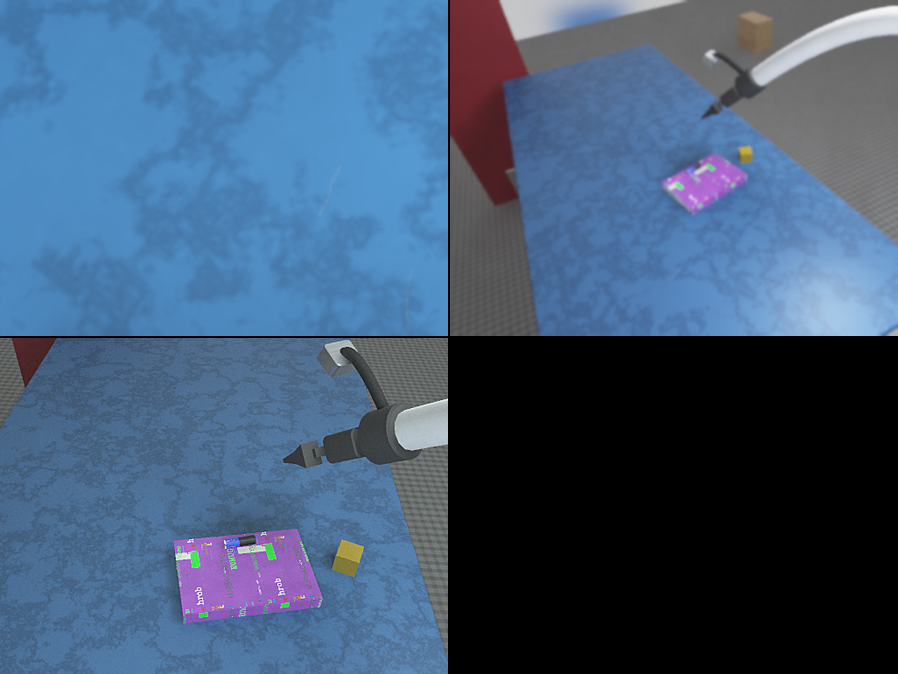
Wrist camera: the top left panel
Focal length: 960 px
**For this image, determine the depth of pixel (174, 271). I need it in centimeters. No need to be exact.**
~32 centimeters

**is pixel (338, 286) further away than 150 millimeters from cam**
Yes

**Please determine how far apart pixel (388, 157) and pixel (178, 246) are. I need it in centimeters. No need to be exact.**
~8 centimeters

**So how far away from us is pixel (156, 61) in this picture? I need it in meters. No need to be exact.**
~0.36 meters

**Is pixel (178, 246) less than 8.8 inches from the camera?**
No

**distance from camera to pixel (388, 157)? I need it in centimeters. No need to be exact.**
~32 centimeters

